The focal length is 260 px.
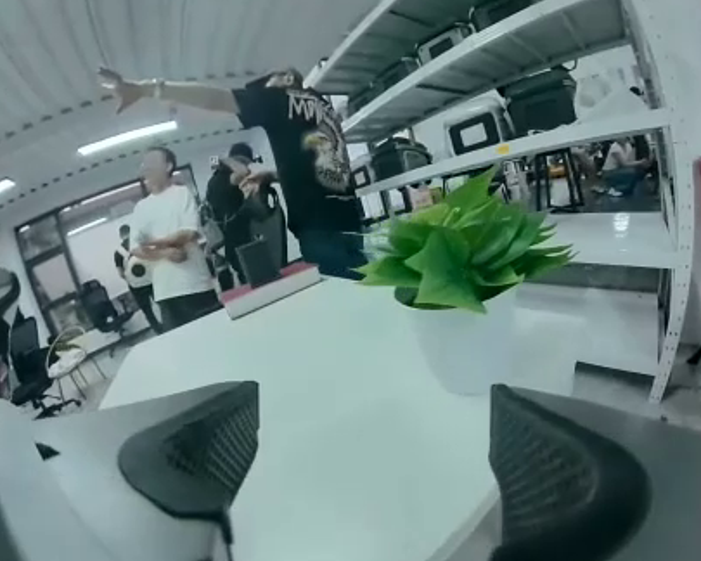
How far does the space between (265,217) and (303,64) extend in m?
3.241

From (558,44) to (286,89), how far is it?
51.25 inches

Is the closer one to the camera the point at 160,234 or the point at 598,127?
the point at 598,127

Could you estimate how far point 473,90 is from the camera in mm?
1302

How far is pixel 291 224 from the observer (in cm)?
116.7

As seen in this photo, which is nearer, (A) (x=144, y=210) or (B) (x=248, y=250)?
(B) (x=248, y=250)

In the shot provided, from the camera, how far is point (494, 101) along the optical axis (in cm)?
88.6

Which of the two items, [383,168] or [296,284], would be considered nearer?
[296,284]

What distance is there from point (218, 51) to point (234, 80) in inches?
25.69

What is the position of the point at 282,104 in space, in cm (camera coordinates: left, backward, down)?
(28.6, -92.8, -71.3)

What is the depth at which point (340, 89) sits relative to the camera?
182.0 centimetres

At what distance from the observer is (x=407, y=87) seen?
3.557 ft

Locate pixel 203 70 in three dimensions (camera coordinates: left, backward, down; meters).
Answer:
(1.859, -2.427, -2.529)

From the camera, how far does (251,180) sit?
1162 millimetres

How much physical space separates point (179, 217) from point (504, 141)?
1.793m

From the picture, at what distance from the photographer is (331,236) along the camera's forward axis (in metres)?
1.153

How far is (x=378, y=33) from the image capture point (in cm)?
120.7

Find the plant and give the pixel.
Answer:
(464,251)
